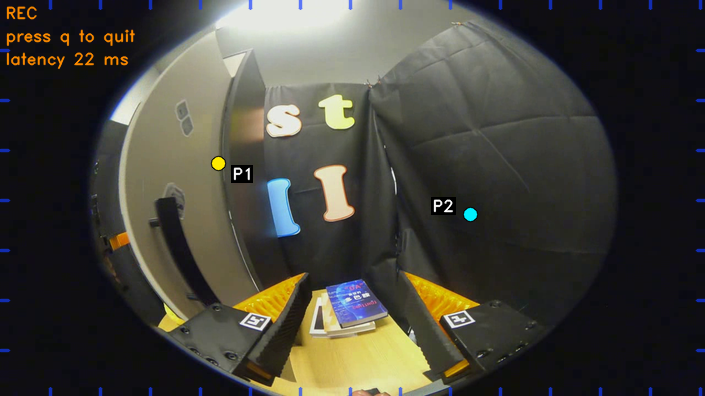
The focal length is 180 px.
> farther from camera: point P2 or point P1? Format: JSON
{"answer": "point P2"}
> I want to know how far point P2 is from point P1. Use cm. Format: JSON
{"answer_cm": 66.6}
